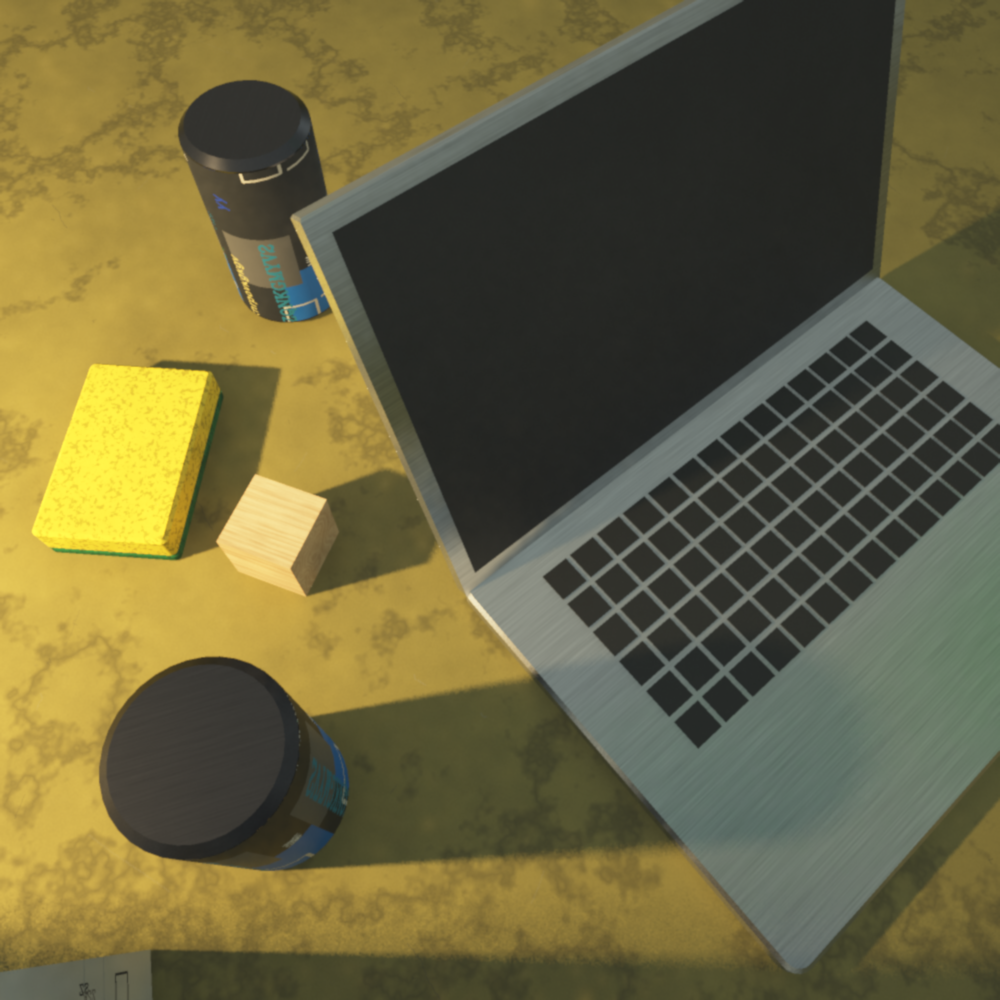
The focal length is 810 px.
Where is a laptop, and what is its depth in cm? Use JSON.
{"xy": [701, 439], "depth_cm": 45.3}
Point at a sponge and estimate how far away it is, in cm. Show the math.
Position in the image: (131, 463)
Endpoints: (104, 555), (153, 367)
Size in the image = sqrt((153 - 104)^2 + (555 - 367)^2) = 194 px
Physical size ≈ 10.8 cm
Distance from the camera = focal length * physical size / size in the image = 810 * 10.8 / 194 = 45.1 cm
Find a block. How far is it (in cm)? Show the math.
Position in the image: (279, 535)
Endpoints: (234, 511), (325, 556)
Size in the image = sqrt((325 - 234)^2 + (556 - 511)^2) = 102 px
Physical size ≈ 5.1 cm
Distance from the camera = focal length * physical size / size in the image = 810 * 5.1 / 102 = 40.5 cm
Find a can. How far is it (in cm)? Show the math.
Position in the image: (221, 769)
Endpoints: (213, 864), (239, 660)
Size in the image = sqrt((239 - 213)^2 + (864 - 660)^2) = 206 px
Physical size ≈ 6.6 cm
Distance from the camera = focal length * physical size / size in the image = 810 * 6.6 / 206 = 26.0 cm
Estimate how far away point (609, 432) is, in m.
0.418
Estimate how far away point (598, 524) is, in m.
0.428
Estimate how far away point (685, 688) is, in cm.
38.9
